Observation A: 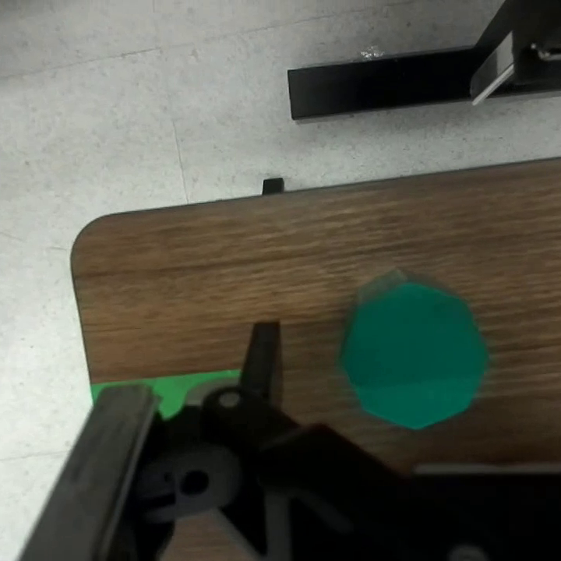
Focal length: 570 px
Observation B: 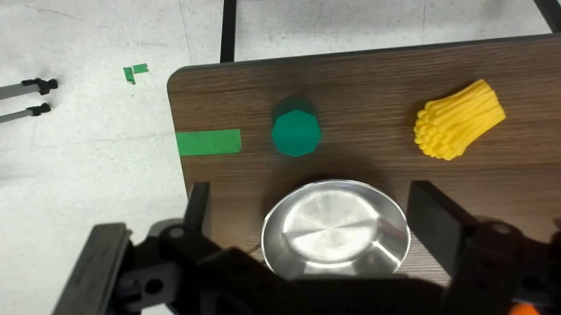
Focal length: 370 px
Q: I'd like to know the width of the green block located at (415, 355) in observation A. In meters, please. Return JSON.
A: {"result_m": 0.04}
